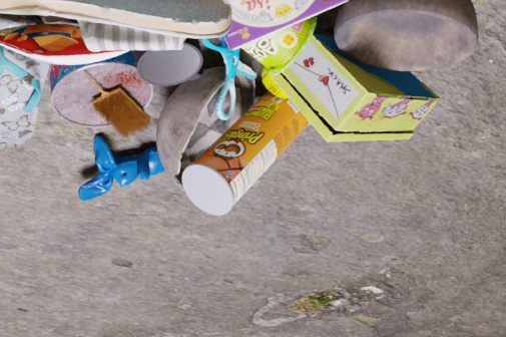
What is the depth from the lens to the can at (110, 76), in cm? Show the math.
Edges: (50, 100), (149, 83)
Physical span parallel to the image plane ≈ 12.8 cm
Span in pixels = sqrt((149 - 50)^2 + (100 - 83)^2) = 100 px
Focal length ≈ 920 px
Depth = focal length * physical span / span in pixels = 920 * 12.8 / 100 = 117.8 cm
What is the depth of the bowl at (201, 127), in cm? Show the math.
Edges: (255, 80), (166, 171)
Physical span parallel to the image plane ≈ 16.8 cm
Span in pixels = sqrt((255 - 166)^2 + (171 - 80)^2) = 127 px
Depth = focal length * physical span / span in pixels = 920 * 16.8 / 127 = 121.7 cm
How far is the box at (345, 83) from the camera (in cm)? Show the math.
Edges: (305, 45), (409, 138)
Physical span parallel to the image plane ≈ 17.7 cm
Span in pixels = sqrt((409 - 305)^2 + (138 - 45)^2) = 140 px
Depth = focal length * physical span / span in pixels = 920 * 17.7 / 140 = 116.3 cm
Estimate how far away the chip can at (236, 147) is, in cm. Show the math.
Edges: (287, 102), (194, 205)
Physical span parallel to the image plane ≈ 18.2 cm
Span in pixels = sqrt((287 - 194)^2 + (205 - 102)^2) = 139 px
Depth = focal length * physical span / span in pixels = 920 * 18.2 / 139 = 120.5 cm
